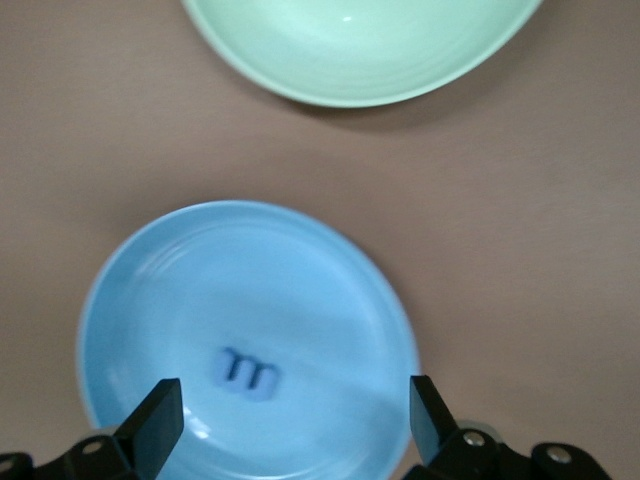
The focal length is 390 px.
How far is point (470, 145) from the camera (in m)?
0.213
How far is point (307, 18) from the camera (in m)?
0.216
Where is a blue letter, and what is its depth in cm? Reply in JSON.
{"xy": [248, 372], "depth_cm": 24.3}
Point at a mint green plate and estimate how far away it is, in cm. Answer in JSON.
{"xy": [350, 60], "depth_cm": 21.3}
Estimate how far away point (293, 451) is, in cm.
24.7
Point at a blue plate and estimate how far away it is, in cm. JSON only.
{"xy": [300, 280], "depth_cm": 23.4}
